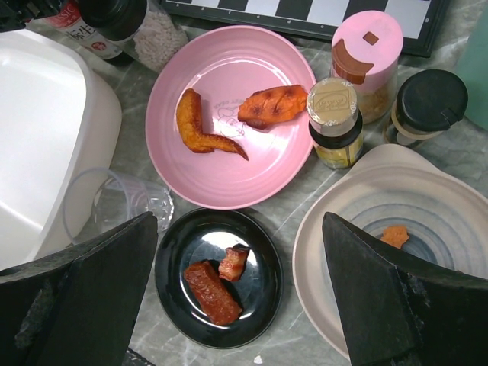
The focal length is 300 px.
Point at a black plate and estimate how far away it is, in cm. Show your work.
Location: (200, 236)
Edge pixels: (218, 210), (218, 348)
Size in the image = 348 - 210 = 138 px
Actual size ≈ 14.6 cm
Depth = focal length × actual size / size in the image = 300 × 14.6 / 138 = 31.7 cm
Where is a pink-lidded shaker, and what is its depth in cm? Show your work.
Location: (368, 40)
Edge pixels: (333, 61), (396, 70)
Size in the image = √((396 - 333)² + (70 - 61)²) = 64 px
Actual size ≈ 4.5 cm
Depth = focal length × actual size / size in the image = 300 × 4.5 / 64 = 21.1 cm
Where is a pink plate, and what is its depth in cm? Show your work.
Location: (231, 62)
Edge pixels: (224, 209), (235, 26)
Size in the image = √((235 - 224)² + (209 - 26)²) = 183 px
Actual size ≈ 19.8 cm
Depth = focal length × actual size / size in the image = 300 × 19.8 / 183 = 32.5 cm
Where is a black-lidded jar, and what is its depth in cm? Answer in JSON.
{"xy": [431, 103], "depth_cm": 19.1}
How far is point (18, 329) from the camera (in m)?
0.062
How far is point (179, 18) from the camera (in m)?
0.377
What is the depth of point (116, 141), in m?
0.384
